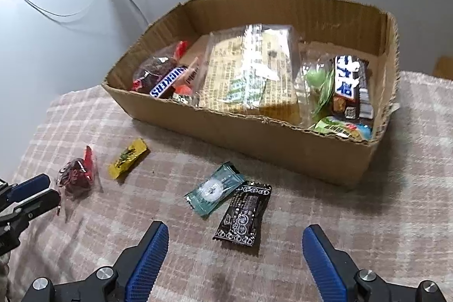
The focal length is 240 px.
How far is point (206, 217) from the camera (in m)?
0.180
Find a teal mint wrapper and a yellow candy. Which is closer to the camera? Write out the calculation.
Teal mint wrapper: pixel (204, 198), depth ≈ 18.3 cm
Yellow candy: pixel (138, 146), depth ≈ 23.0 cm
Compare the depths: 18.3 < 23.0
Closer: teal mint wrapper
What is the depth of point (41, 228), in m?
0.228
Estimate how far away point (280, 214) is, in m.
0.164
